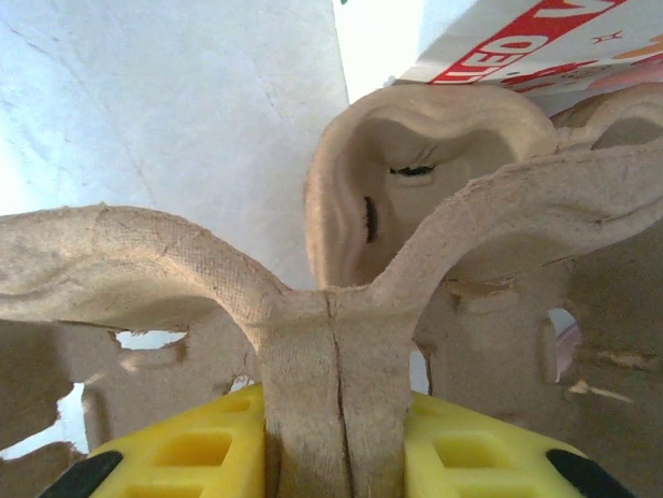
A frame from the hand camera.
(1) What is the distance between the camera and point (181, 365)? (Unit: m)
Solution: approx. 0.104 meters
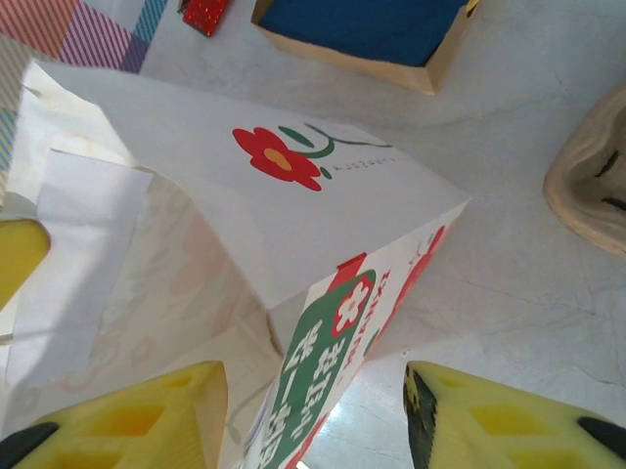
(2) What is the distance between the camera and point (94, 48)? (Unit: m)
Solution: approx. 0.565 meters
